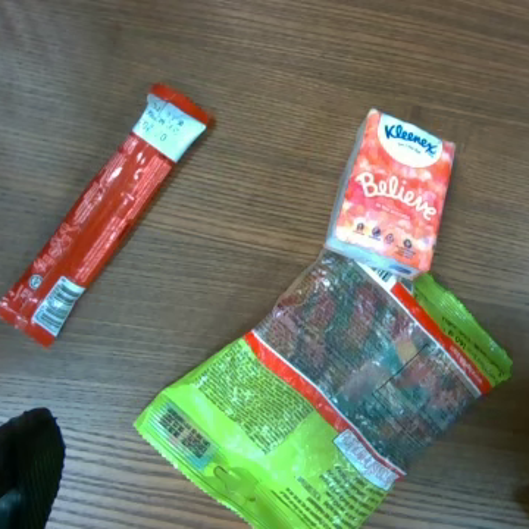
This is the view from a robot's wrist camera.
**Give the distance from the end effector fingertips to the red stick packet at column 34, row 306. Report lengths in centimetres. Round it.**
21 cm

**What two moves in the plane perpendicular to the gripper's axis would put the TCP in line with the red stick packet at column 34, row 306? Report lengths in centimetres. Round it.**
14 cm to the left / 6 cm down

